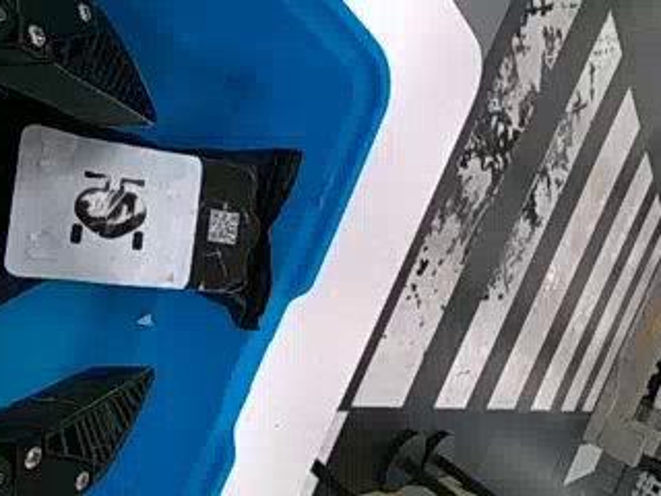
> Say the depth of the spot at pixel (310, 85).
Somewhere near 21.4cm.
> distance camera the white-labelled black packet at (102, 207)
Approximately 16.0cm.
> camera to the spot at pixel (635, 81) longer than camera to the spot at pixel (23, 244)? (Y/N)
Y
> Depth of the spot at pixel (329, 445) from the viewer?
179.7cm from the camera.
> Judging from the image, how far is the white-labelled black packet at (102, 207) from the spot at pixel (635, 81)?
Somewhere around 355.9cm.
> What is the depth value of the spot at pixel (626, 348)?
I'd estimate 559.7cm.
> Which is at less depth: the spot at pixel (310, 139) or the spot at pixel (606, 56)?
The spot at pixel (310, 139) is the nearer one.
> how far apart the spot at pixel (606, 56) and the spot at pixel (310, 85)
Just about 289.1cm.
